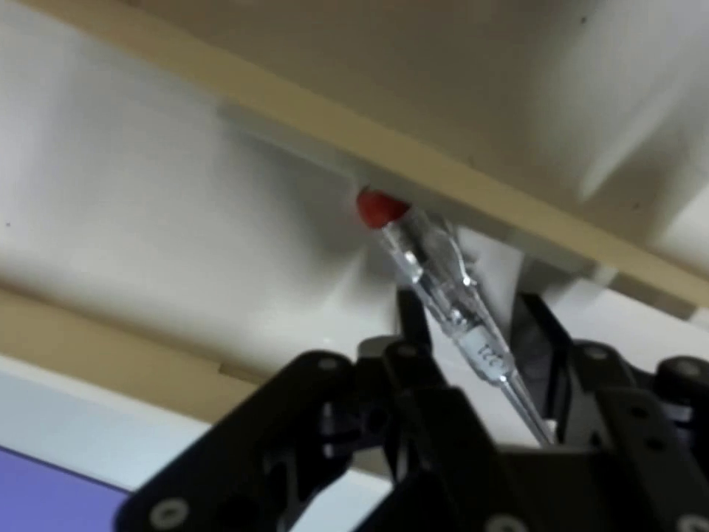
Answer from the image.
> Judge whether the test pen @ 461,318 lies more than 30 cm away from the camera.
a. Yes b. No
b
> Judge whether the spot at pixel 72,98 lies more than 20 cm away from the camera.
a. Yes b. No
b
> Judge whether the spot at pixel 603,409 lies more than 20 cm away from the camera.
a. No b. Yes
a
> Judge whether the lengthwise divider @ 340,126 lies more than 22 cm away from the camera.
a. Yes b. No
b
